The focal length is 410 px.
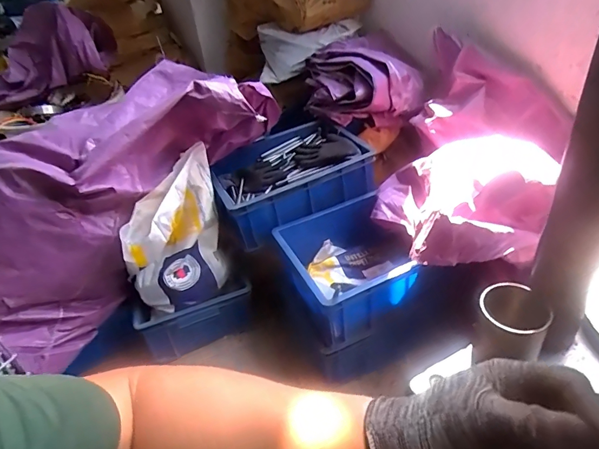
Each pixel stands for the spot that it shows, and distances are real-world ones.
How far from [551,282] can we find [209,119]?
80.6cm

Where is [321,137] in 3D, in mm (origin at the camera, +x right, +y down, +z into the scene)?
(65, -255, 1206)

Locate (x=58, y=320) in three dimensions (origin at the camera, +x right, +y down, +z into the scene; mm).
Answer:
(-528, 210, 923)

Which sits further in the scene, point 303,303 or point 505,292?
point 303,303

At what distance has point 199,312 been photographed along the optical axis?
1.028 metres

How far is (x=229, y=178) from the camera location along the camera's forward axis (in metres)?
1.149

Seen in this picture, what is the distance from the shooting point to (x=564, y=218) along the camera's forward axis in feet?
1.335

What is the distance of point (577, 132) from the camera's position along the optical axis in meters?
0.361

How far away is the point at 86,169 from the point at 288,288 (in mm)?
517

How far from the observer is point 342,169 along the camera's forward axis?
101.3cm

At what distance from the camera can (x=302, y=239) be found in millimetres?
1082

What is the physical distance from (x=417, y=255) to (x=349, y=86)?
59.6 centimetres

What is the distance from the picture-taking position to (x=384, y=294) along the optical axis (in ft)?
2.944

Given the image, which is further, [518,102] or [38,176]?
[518,102]

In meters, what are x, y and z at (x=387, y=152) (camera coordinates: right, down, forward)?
(0.268, -0.218, 1.251)

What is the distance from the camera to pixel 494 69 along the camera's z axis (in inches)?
41.04

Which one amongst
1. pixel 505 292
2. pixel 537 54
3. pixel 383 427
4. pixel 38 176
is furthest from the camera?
pixel 537 54

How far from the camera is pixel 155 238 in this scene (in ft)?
2.795

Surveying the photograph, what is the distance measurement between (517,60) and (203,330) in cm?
103.6

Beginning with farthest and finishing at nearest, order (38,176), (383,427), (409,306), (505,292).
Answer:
(409,306) → (38,176) → (505,292) → (383,427)

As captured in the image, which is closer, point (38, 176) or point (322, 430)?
point (322, 430)

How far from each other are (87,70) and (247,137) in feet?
2.223

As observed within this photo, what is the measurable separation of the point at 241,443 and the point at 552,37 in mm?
1091
